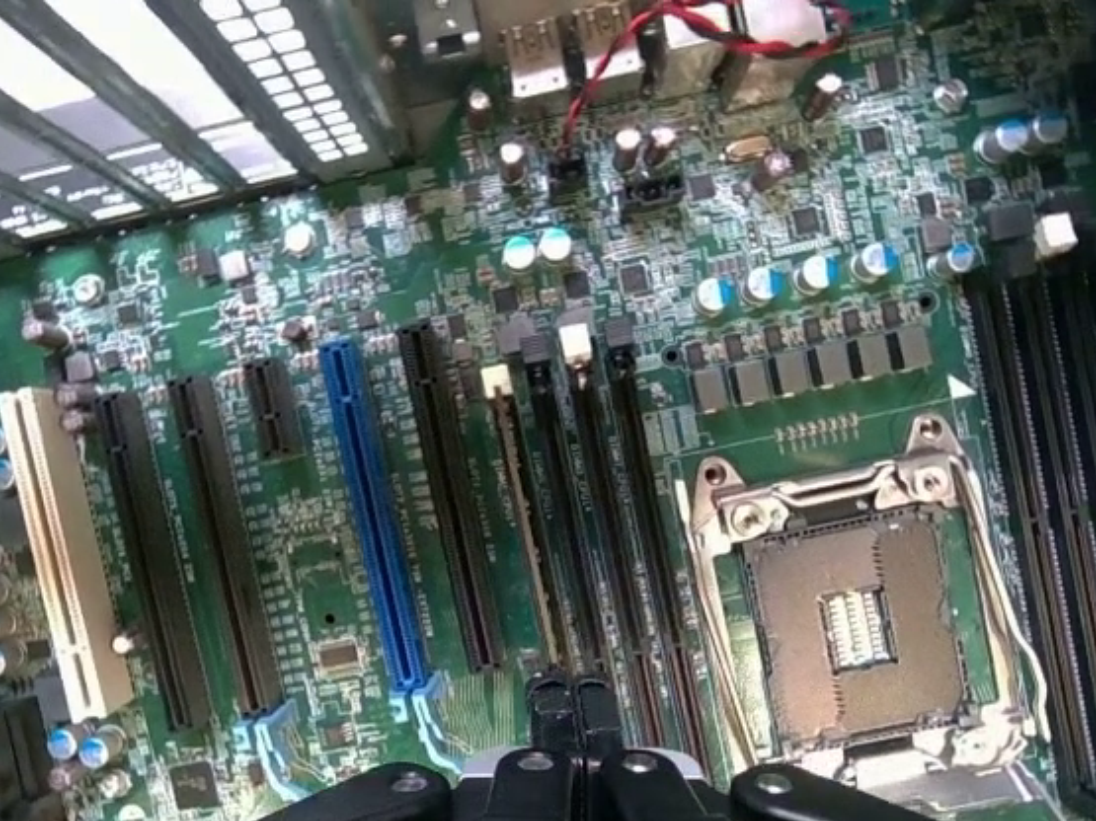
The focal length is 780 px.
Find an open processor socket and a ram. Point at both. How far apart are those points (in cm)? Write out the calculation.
Open processor socket: pixel (850, 624), depth ≈ 20.1 cm
Ram: pixel (522, 518), depth ≈ 20.0 cm
Difference across the image ≈ 8.9 cm
Depth difference = 20.1 - 20.0 = 0.1 cm
Straight-line distance = sqrt(difference across the image^2 + depth difference^2) = sqrt(8.9^2 + 0.1^2) = 8.9 cm
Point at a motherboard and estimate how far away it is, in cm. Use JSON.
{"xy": [293, 575], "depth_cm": 20.7}
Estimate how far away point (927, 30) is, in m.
0.195
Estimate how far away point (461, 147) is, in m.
0.201
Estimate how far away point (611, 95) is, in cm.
19.4
